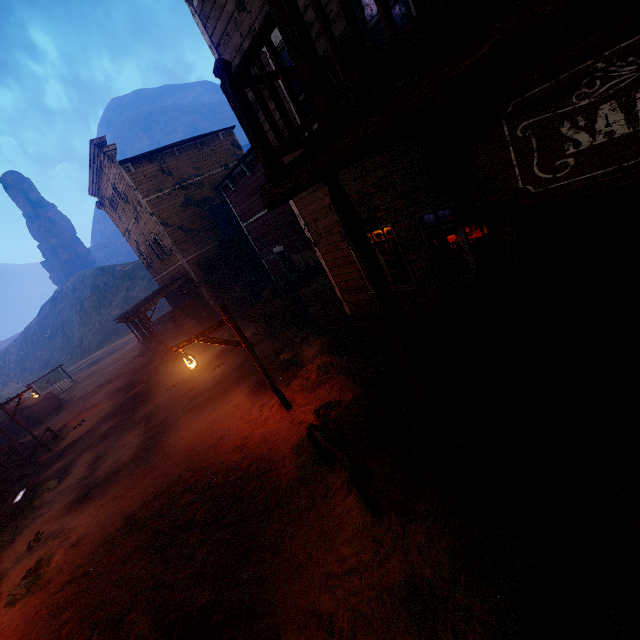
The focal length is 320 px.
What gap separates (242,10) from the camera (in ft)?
19.9

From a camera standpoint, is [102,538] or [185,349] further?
[185,349]

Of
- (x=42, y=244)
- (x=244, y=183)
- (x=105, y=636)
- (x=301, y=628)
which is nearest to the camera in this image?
(x=301, y=628)

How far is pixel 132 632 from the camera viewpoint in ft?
17.2

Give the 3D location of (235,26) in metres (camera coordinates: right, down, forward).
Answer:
(-1.69, -5.86, 6.39)

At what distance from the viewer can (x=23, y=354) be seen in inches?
2687

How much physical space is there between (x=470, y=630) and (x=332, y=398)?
5220 millimetres

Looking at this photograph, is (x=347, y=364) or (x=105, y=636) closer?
(x=105, y=636)

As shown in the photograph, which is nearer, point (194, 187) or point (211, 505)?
point (211, 505)

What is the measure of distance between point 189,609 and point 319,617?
243 centimetres

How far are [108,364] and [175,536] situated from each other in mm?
32683

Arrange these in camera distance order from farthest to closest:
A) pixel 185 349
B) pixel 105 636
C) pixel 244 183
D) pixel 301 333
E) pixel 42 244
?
pixel 42 244 > pixel 185 349 > pixel 244 183 > pixel 301 333 > pixel 105 636

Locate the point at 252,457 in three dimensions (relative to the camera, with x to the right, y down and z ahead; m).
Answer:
(-1.64, 3.35, 7.79)

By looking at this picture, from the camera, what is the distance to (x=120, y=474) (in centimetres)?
1036

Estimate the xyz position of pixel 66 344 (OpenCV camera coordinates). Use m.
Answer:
(-50.48, 4.88, 63.72)

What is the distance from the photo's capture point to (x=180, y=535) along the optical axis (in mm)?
6656

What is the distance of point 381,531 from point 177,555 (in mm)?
4247

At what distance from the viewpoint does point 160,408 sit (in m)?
14.0

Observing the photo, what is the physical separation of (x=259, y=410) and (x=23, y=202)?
103m

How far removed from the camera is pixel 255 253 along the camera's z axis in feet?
75.7

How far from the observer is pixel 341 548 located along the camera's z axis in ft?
15.6

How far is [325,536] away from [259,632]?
142 cm

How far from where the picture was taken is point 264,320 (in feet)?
49.6
